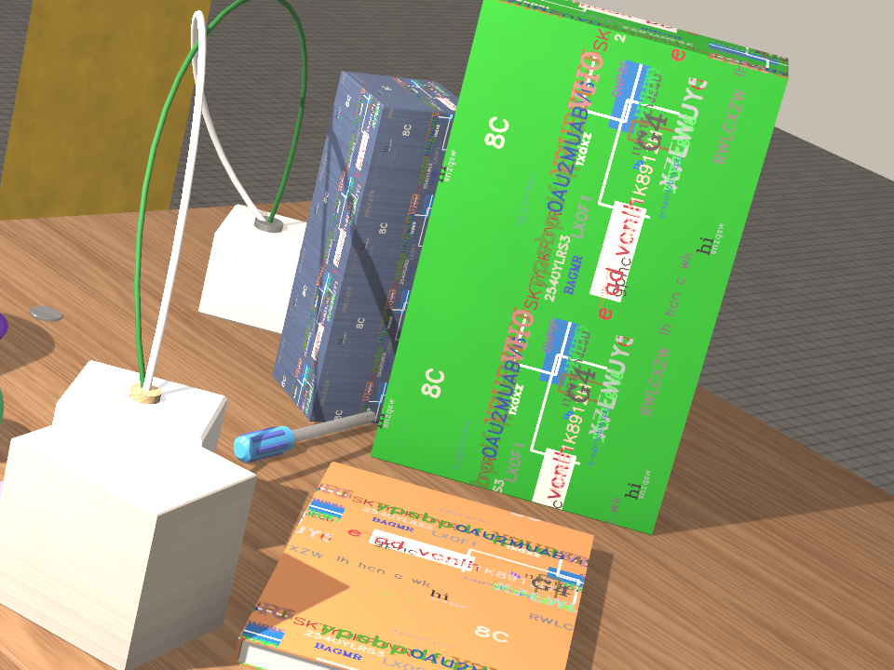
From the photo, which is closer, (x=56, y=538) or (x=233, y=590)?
(x=56, y=538)

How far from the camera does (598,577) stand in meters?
1.370

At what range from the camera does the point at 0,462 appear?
1.323m

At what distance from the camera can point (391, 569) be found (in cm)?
128.0

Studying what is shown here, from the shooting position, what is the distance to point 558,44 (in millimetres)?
1351

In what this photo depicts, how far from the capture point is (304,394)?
4.899 feet

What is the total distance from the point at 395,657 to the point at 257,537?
0.159 meters

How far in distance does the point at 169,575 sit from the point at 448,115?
0.416 m

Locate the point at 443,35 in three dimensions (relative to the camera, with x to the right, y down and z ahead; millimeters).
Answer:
(-10, -886, 6709)

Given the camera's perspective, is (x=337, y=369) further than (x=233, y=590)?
Yes

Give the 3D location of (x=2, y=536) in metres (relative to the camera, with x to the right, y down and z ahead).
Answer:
(-0.228, 0.103, 1.162)

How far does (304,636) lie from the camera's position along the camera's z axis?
118.4 centimetres

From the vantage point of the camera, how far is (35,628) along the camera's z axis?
1158 mm

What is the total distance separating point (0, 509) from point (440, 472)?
1.208 ft

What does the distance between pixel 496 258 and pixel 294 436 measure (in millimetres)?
172

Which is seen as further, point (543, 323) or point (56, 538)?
point (543, 323)

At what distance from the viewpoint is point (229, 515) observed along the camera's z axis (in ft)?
3.826

